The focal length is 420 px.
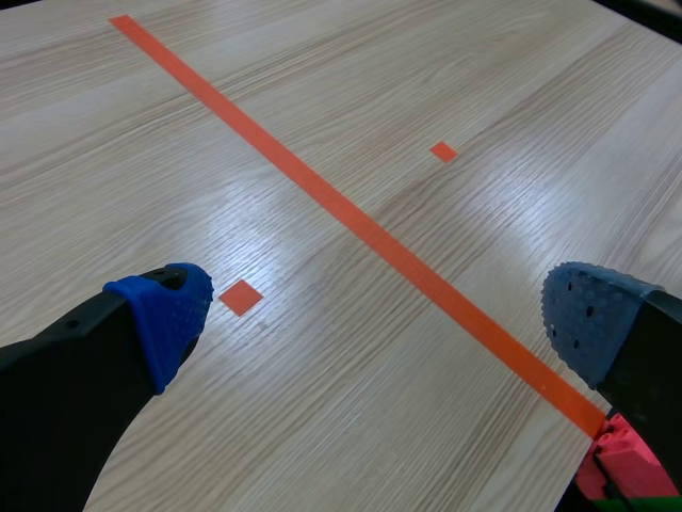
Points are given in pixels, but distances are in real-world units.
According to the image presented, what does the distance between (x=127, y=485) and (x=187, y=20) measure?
0.420 metres

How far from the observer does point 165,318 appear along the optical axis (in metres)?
0.092

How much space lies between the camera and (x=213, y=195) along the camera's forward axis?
0.995 ft

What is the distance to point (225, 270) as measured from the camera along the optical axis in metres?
0.271

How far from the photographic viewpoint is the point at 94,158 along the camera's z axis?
308mm

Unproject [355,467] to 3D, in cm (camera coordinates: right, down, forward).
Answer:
(0.5, 10.6, 21.8)

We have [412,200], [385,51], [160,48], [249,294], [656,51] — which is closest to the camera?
[249,294]

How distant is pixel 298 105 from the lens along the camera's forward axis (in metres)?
0.370

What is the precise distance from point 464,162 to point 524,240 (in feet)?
0.284

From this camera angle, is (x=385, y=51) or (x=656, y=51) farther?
(x=656, y=51)

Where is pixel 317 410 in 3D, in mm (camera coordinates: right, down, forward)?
(-15, 81, 232)

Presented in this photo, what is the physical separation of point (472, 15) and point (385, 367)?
0.458 metres

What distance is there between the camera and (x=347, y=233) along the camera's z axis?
0.984ft

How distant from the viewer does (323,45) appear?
1.396 feet

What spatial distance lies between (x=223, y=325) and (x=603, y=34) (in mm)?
571

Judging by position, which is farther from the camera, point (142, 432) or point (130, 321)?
point (142, 432)

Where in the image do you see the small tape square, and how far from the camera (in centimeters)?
[242,298], 26.2 centimeters

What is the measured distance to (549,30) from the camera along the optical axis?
1.646 feet
